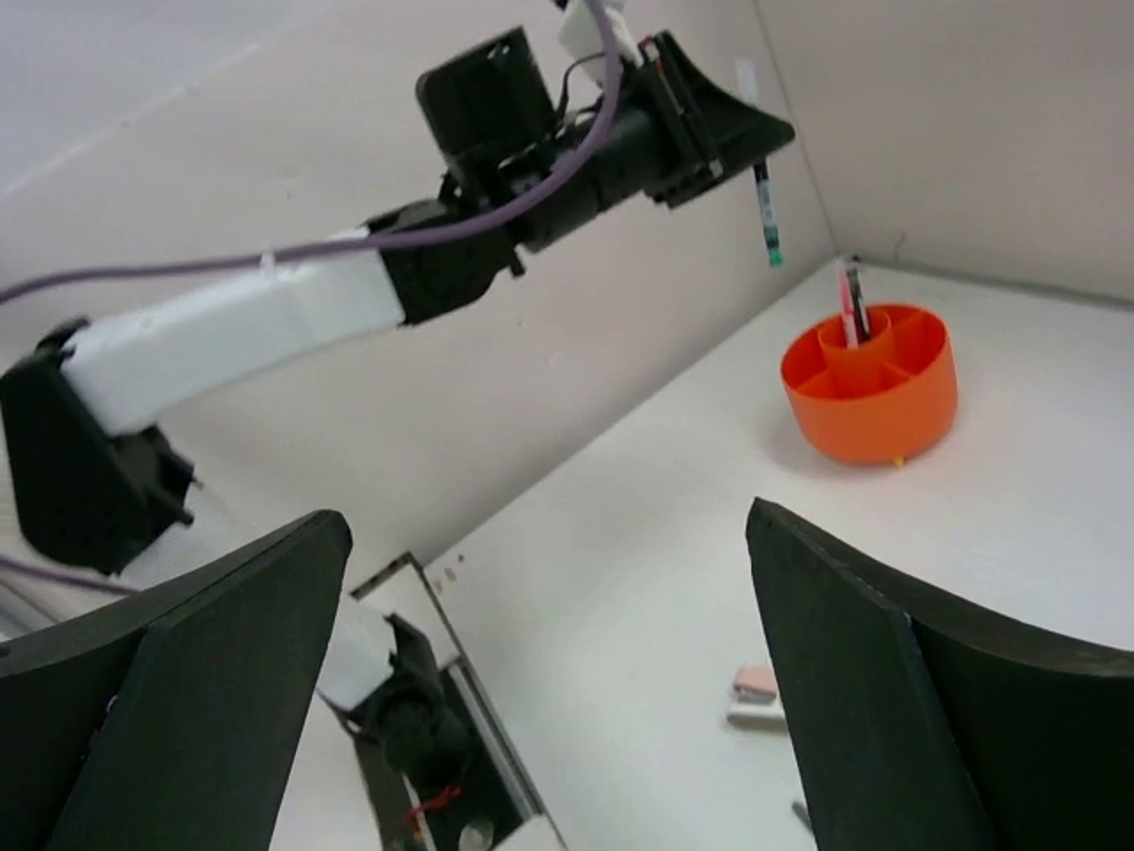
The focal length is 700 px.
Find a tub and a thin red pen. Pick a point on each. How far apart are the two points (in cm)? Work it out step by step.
Tub: pixel (872, 380), depth ≈ 62.6 cm
Thin red pen: pixel (847, 302), depth ≈ 63.9 cm
Difference across the image ≈ 7.4 cm
Depth difference = 63.9 - 62.6 = 1.3 cm
Total distance = √(difference across the image² + depth difference²) = √(7.4² + 1.3²) = 7.5 cm
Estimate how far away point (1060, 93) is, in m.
0.620
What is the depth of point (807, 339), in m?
0.699
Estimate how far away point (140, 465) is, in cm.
40.8
